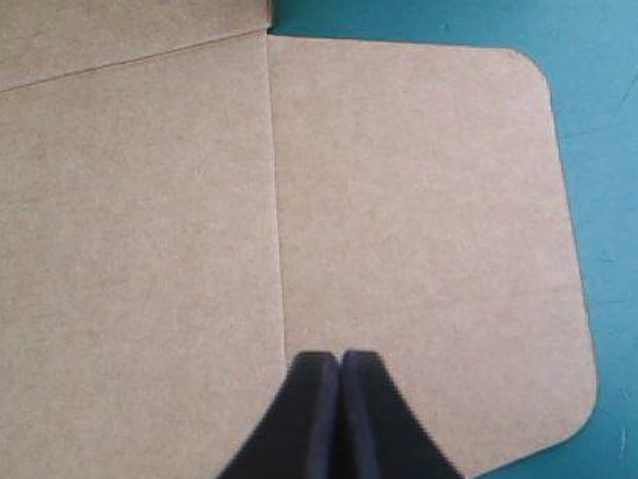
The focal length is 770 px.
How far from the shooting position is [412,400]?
24.5 cm

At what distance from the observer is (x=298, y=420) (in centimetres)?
9.6

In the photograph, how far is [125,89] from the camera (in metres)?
0.307

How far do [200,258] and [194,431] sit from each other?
0.197 feet

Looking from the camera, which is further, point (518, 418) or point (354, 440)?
point (518, 418)

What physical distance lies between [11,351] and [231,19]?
0.152 m

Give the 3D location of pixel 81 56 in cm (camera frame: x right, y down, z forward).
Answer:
(-9.8, -7.5, 31.8)

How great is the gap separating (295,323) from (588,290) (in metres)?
0.095

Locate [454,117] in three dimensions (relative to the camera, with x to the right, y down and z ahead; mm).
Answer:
(46, -42, 260)

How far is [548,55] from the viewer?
254mm

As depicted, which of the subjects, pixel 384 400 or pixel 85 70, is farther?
pixel 85 70

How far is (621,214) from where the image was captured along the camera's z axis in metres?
0.237

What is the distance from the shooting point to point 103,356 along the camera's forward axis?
0.933 ft

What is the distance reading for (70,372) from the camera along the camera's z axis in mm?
288

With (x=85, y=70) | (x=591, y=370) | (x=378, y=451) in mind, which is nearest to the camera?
(x=378, y=451)

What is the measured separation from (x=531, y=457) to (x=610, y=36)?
5.34 inches

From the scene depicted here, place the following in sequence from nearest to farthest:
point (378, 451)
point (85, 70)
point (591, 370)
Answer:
point (378, 451) < point (591, 370) < point (85, 70)

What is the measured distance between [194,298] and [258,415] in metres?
0.048

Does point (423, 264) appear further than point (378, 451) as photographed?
Yes

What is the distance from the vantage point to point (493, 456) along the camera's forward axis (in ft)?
0.768

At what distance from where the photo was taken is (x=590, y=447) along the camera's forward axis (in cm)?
22.6

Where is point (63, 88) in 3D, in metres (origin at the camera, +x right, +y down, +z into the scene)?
(-0.105, -0.062, 0.317)
